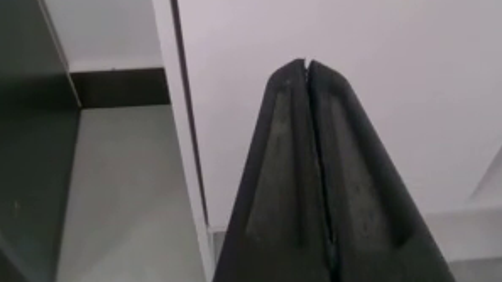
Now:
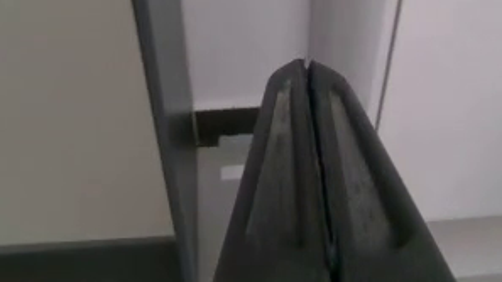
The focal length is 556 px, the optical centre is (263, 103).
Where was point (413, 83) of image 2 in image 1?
[228, 95]
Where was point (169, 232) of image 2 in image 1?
out of view
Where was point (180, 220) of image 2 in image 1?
out of view
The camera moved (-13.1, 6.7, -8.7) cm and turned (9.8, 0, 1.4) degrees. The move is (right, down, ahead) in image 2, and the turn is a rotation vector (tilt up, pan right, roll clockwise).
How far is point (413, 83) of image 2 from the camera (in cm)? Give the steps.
Same point in image 1: (228, 95)
Lens distortion: small
With the camera's turn undone = (228, 95) rotated by (-9.8, 0, -1.4) degrees = (229, 192)
Disparity in x = 229 − 413 = -184 px
Pixels from centre = 229 − 263 = -34 px
Depth = (focal length × move right − pixels from centre × move ahead) / disparity = (556 × (-13.1) − (-34) × (-8.7)) / (-184) = (-7283.6 − 295.8) / (-184) = -7579.4 / (-184) = 41.2 cm
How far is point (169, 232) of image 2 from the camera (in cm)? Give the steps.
Same point in image 1: out of view, so can't triangulate
Depth by eye ≈ 50.2 cm
